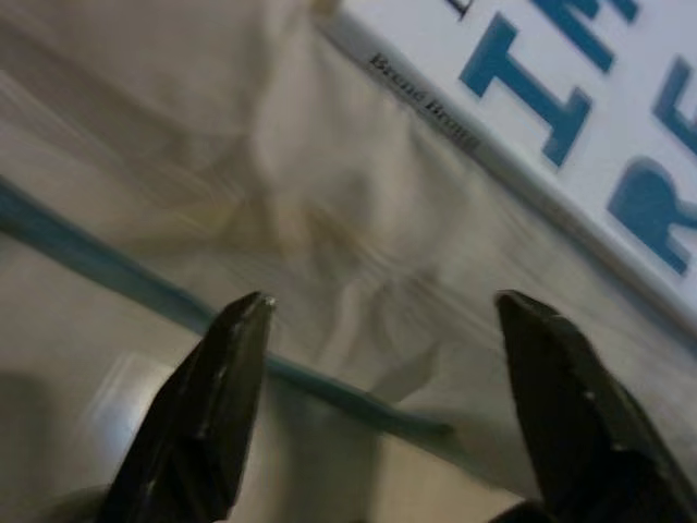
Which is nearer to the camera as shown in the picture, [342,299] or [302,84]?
[302,84]

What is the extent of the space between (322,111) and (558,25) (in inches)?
3.16

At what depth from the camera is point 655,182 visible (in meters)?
0.151

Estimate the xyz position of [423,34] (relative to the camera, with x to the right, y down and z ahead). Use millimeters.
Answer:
(19, -61, 120)

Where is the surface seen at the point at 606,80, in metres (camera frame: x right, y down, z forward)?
(0.084, -0.059, 0.146)

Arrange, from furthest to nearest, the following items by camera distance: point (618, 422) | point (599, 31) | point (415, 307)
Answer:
1. point (415, 307)
2. point (599, 31)
3. point (618, 422)

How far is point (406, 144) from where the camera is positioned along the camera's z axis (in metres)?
0.133

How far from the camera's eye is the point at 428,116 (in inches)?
5.09

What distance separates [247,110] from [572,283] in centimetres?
12.5

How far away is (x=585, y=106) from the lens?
0.141 m

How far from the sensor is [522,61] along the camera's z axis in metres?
0.132

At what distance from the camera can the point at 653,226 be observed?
151mm

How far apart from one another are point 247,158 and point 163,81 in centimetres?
3.3

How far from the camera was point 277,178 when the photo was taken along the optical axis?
0.149 meters

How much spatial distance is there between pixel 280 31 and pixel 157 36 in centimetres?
3.4

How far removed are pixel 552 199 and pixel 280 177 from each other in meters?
0.089

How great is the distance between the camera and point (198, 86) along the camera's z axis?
0.128 m

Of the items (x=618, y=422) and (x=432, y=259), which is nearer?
(x=618, y=422)

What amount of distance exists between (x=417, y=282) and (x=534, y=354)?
8.6cm

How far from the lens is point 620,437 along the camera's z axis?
6.6 centimetres

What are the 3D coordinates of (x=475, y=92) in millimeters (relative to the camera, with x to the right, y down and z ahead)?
(36, -48, 127)

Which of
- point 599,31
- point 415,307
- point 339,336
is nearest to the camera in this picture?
point 599,31

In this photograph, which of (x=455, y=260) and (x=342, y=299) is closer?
(x=455, y=260)
